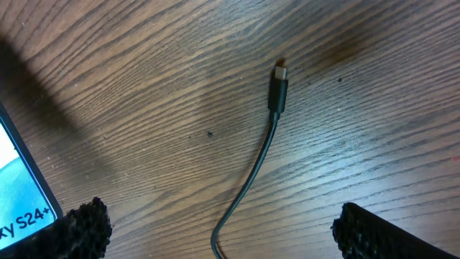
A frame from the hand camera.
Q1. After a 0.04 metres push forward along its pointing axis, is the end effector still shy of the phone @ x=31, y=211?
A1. yep

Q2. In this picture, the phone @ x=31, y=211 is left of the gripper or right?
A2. left

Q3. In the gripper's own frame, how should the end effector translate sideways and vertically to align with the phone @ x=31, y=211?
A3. left by 0.147 metres / down by 0.057 metres

